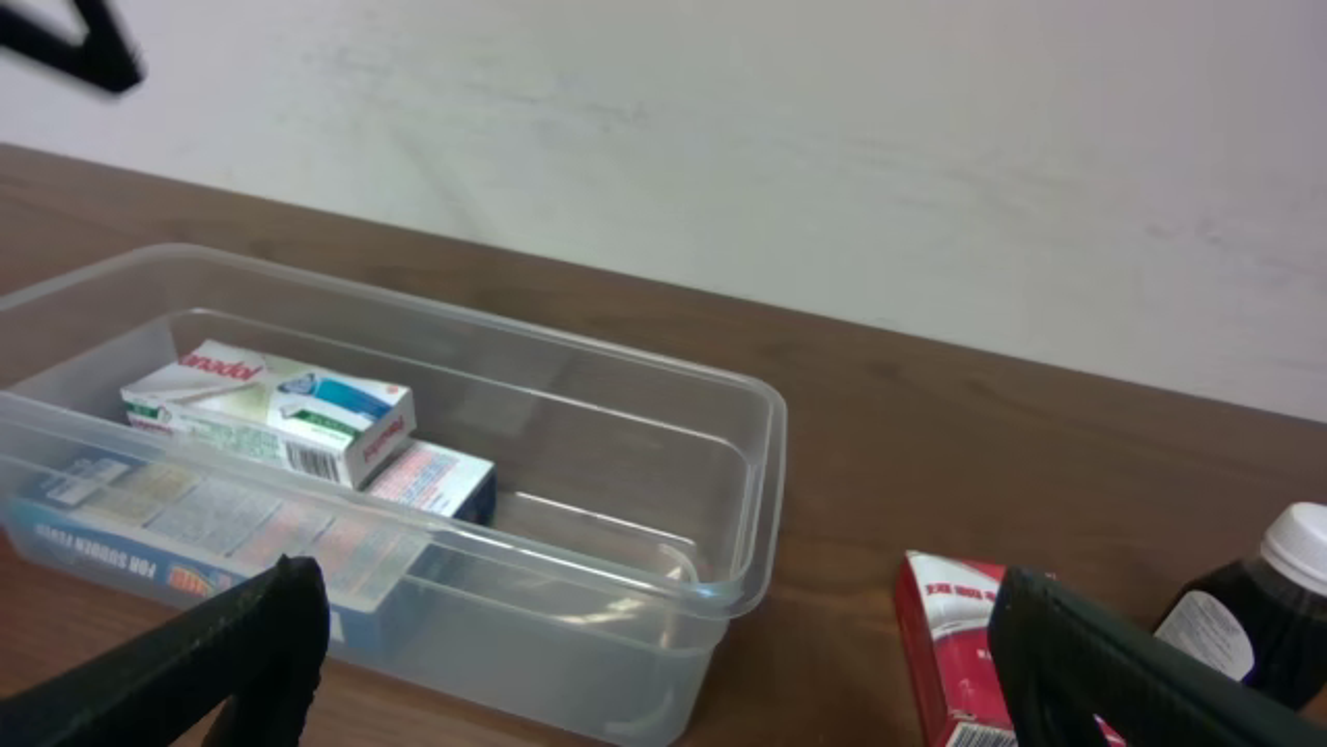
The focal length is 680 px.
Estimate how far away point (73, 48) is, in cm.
21.2
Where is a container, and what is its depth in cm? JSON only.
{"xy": [554, 621], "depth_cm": 21.8}
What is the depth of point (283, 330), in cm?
33.0
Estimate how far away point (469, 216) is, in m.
0.624
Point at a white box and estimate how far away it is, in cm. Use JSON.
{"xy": [287, 413], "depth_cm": 29.0}
